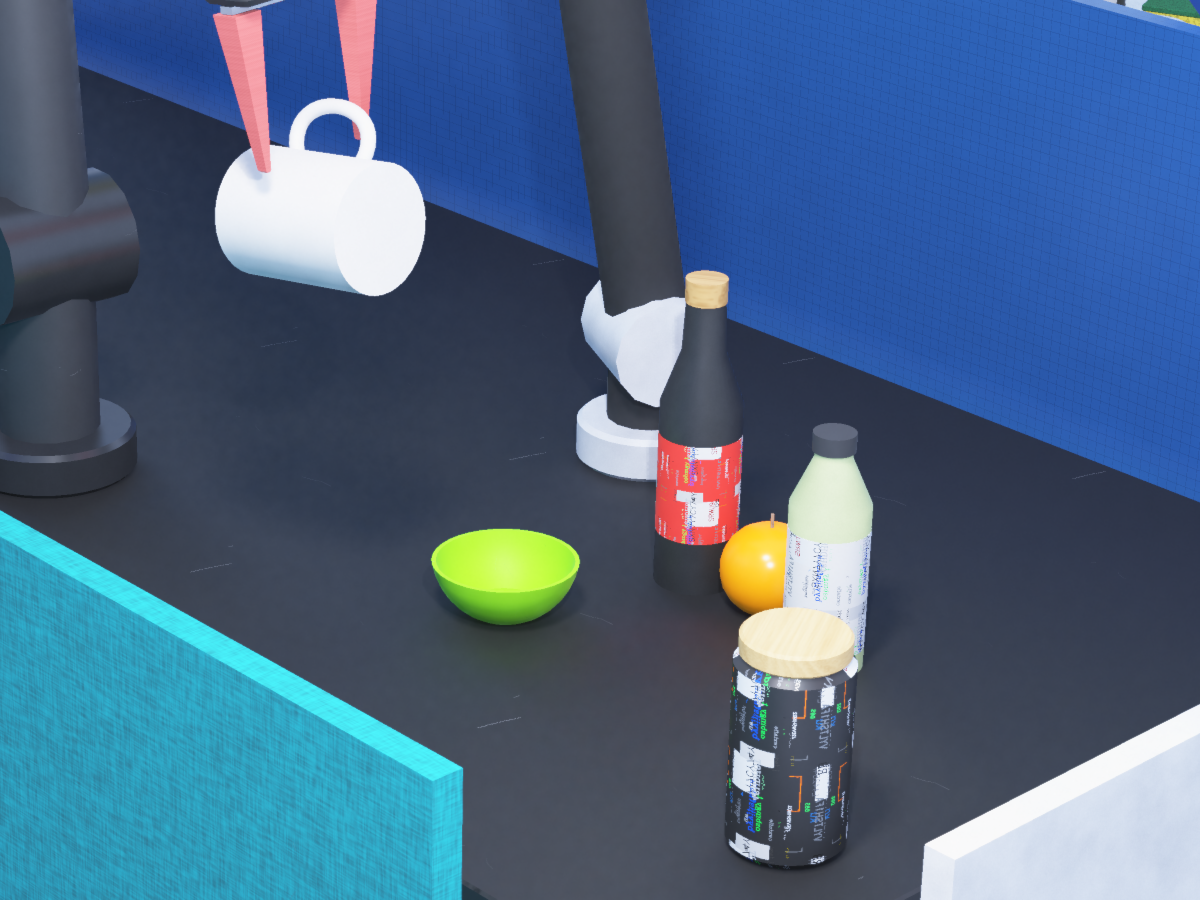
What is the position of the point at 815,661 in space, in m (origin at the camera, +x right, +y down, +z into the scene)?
(0.128, 0.125, 1.939)

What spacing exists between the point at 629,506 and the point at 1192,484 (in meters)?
0.45

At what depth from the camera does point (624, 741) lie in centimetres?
214.1

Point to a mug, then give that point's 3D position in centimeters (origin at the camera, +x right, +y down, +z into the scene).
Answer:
(322,212), at (-17.8, -15.2, 210.1)

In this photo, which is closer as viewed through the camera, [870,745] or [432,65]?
[870,745]

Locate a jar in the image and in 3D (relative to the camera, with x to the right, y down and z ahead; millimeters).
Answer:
(791,738), at (114, 172, 1954)

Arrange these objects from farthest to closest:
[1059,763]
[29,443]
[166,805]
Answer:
[29,443], [1059,763], [166,805]

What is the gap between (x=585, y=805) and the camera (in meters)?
2.06

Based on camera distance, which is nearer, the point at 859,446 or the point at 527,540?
the point at 527,540

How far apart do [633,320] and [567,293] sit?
0.43 meters

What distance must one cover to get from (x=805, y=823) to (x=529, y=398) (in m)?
0.76

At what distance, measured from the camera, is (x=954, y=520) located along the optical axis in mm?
2473

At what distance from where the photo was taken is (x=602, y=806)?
6.764 feet

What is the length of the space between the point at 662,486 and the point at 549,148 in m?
0.77

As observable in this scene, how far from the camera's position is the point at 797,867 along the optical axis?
199.4 cm

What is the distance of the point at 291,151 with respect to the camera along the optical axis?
2.16 meters

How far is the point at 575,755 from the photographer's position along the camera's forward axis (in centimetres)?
212.1

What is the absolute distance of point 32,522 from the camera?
2426 mm

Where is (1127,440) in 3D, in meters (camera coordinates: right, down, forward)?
(0.421, -0.008, 2.611)
